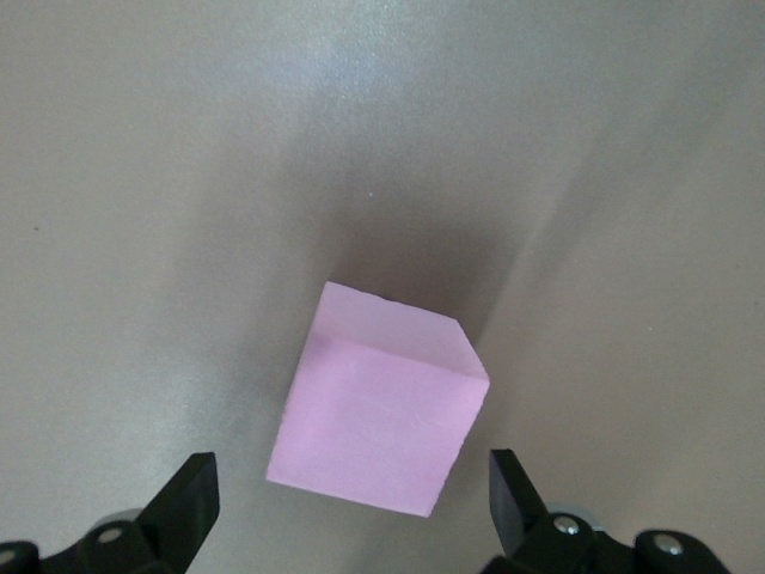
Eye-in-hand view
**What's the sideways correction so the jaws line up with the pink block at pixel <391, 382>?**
Right by 0.5 inches.

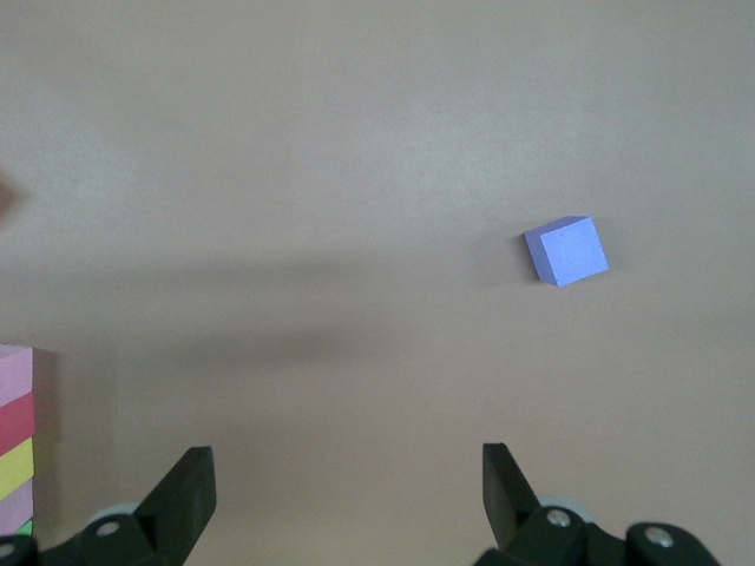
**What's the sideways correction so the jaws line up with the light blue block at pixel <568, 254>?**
Right by 8.6 inches.

